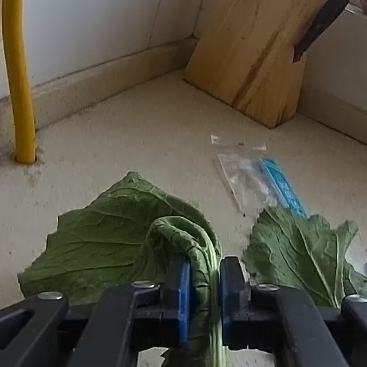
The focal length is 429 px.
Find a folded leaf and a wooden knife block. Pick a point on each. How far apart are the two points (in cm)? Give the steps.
Folded leaf: pixel (118, 244), depth: about 17.0 cm
Wooden knife block: pixel (256, 49), depth: about 52.9 cm
Gap across the image: about 19.9 cm
Depth gap = 52.9 - 17.0 = 35.9 cm
Straight-line distance = sqrt(gap across the image^2 + depth gap^2) = sqrt(19.9^2 + 35.9^2) = 41.0 cm
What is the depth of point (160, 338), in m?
0.09
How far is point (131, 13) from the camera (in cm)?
48.7
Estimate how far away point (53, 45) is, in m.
0.40
